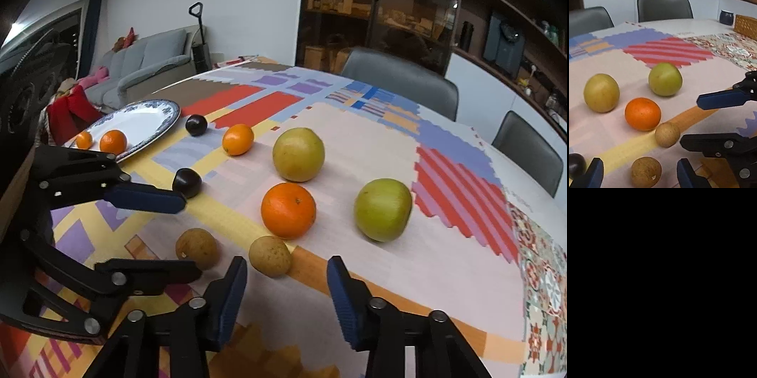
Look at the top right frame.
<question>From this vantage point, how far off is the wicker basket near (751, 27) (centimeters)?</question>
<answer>66.3 centimeters</answer>
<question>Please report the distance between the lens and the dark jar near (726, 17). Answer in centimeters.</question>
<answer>86.6 centimeters</answer>
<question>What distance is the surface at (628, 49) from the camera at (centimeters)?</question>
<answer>40.7 centimeters</answer>
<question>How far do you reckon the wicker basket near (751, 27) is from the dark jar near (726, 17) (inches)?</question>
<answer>9.8 inches</answer>
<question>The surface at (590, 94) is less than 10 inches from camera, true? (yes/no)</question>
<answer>Yes</answer>
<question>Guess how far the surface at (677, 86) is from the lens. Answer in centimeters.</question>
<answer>22.9 centimeters</answer>
